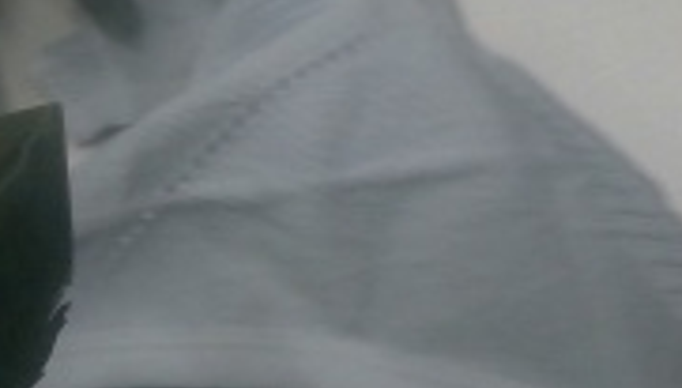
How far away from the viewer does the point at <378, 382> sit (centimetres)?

About 15.7 cm from the camera.

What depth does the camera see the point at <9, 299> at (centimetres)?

It's 7.9 cm away.

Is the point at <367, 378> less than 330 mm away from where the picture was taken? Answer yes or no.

yes

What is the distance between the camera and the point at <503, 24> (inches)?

It's 12.7 in away.

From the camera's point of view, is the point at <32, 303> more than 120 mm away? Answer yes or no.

no

